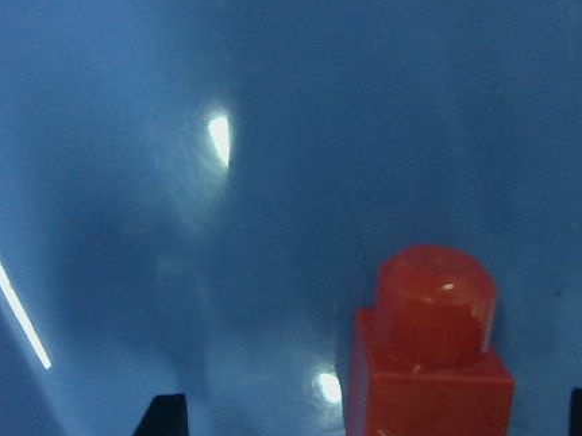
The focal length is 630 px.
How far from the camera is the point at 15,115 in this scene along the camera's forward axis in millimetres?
143

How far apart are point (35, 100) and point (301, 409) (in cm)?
10.1

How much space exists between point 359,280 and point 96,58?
0.081 m

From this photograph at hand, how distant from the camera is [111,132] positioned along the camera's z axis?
145mm

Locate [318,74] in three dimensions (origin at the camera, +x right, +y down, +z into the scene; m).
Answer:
(0.006, -0.033, 0.142)

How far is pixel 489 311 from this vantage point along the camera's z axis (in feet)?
0.459

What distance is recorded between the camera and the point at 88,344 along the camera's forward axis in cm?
16.0

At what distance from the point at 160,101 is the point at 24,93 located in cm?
2.9

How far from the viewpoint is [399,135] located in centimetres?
14.7

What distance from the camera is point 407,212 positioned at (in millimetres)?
153

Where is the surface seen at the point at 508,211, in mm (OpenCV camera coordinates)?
(54, -2, 153)

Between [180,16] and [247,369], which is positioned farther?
[247,369]

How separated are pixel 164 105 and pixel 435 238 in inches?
2.86

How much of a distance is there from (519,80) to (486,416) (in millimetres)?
76

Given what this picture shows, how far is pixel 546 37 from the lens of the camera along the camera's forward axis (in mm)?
140

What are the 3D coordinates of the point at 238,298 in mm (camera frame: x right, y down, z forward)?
(-13, 20, 158)

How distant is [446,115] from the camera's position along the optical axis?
5.73 inches

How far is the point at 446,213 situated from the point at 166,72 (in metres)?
0.075

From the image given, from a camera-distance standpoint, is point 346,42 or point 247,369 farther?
point 247,369

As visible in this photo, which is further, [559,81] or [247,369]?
[247,369]

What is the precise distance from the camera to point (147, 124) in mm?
145
